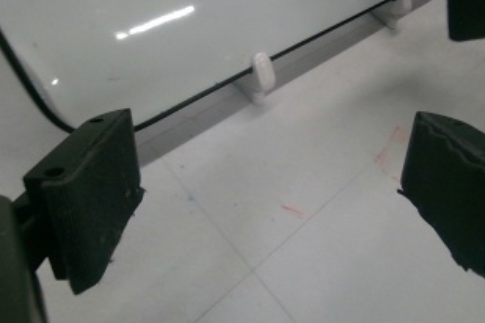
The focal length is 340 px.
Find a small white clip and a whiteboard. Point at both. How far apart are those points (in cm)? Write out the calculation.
Small white clip: pixel (256, 83), depth ≈ 20.8 cm
Whiteboard: pixel (127, 39), depth ≈ 15.3 cm
Difference in the image plane ≈ 6.0 cm
Depth difference = 20.8 - 15.3 = 5.5 cm
Distance = √(difference in the image plane² + depth difference²) = √(6.0² + 5.5²) = 8.1 cm
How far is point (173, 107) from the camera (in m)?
0.17
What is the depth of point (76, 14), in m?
0.14
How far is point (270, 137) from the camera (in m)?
0.21
